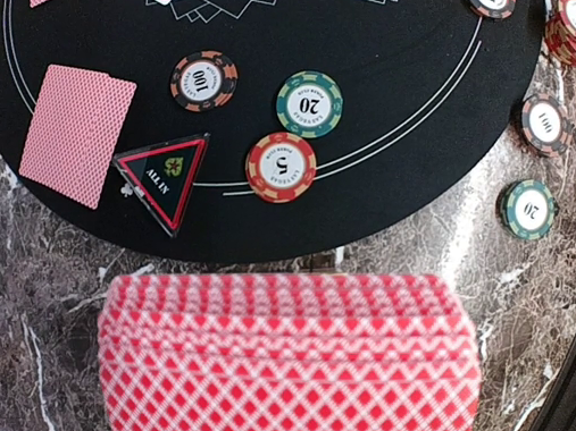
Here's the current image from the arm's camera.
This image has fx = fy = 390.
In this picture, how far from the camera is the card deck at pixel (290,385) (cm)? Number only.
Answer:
5.4
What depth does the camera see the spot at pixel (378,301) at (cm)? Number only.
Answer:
5.8
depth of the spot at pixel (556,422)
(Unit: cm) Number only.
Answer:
24.3
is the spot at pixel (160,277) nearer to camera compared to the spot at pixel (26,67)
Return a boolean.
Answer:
true
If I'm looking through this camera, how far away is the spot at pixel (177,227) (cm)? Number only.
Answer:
24.2
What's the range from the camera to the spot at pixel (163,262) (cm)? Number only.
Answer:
25.0
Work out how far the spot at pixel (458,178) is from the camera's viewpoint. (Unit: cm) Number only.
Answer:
23.4
